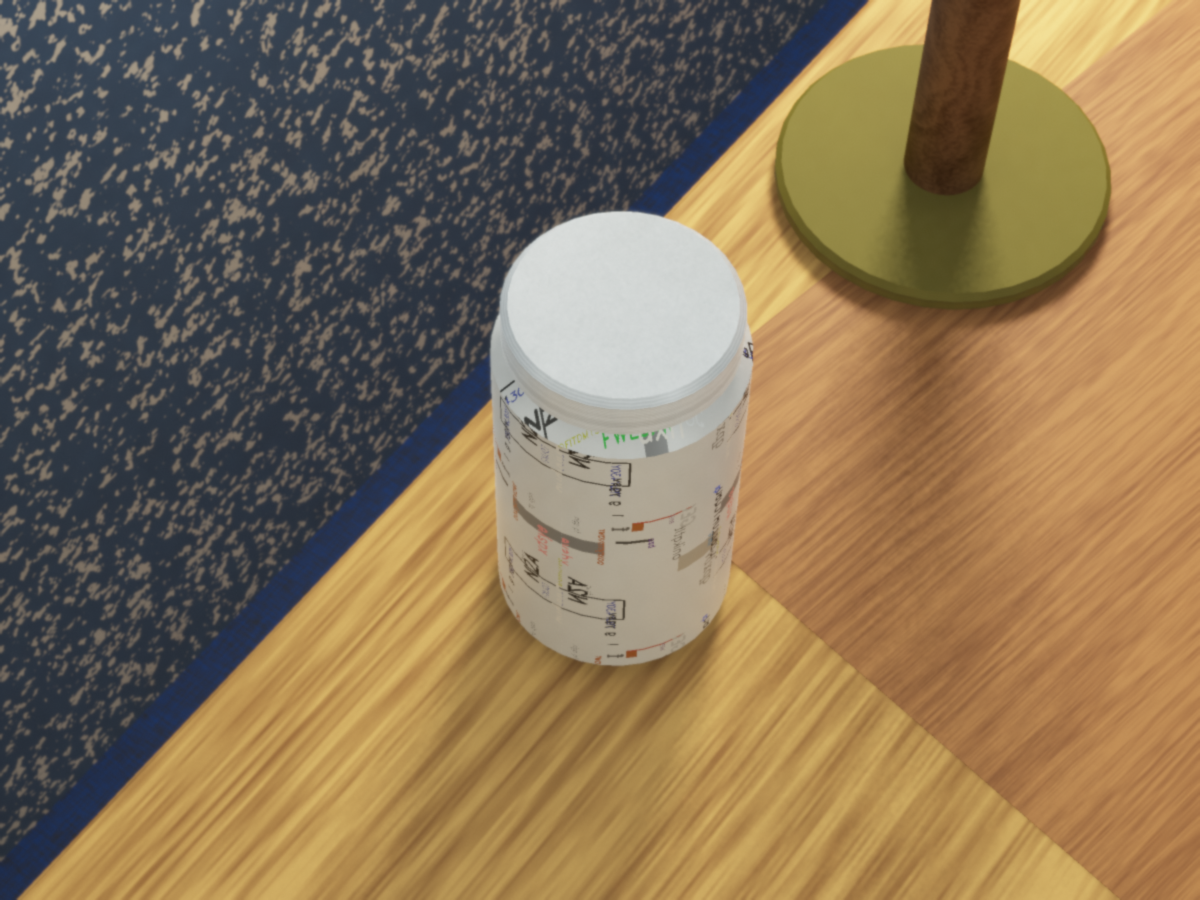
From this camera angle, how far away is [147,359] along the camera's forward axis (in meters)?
1.207

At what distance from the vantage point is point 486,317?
4.984 ft

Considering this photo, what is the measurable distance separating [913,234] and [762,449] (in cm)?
9.4

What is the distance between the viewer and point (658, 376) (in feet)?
2.041

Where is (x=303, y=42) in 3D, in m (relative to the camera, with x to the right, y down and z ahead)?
(-0.139, -0.191, 1.174)

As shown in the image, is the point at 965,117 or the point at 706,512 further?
the point at 965,117

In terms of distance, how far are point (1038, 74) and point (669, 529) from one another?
270 millimetres

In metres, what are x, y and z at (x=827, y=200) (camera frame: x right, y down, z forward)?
(0.074, -0.081, 0.817)

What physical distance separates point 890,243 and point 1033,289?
0.157 feet

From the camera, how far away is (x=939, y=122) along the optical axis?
79.1 cm

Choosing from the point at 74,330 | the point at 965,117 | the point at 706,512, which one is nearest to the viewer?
the point at 706,512

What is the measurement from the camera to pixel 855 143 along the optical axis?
830mm

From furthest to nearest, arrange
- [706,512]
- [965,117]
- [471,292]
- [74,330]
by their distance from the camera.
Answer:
[471,292] → [74,330] → [965,117] → [706,512]

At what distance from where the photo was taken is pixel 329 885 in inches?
27.12

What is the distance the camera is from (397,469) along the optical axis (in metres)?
1.502

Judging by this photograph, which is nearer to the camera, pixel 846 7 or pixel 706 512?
pixel 706 512

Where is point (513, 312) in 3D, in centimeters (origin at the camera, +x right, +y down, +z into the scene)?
(-2.2, -3.5, 63.3)

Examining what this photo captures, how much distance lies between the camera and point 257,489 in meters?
1.381

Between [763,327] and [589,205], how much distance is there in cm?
77.4

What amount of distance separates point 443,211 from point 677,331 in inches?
30.59

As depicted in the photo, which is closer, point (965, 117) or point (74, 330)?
point (965, 117)

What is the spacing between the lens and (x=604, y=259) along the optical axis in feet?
2.108

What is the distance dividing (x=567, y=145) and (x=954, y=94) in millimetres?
722
